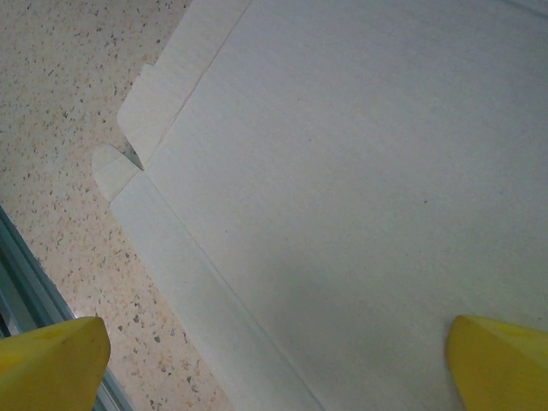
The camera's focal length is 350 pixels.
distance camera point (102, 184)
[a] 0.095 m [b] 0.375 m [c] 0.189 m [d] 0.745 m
[c] 0.189 m
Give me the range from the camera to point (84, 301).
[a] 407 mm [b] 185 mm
[b] 185 mm
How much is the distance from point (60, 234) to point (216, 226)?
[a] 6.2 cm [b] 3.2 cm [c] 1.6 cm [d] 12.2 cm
[d] 12.2 cm
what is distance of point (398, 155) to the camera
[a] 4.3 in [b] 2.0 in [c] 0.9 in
[a] 4.3 in
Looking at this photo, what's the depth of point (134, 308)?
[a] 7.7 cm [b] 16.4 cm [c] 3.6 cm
[b] 16.4 cm
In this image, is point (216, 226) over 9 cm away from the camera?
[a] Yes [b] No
[a] Yes
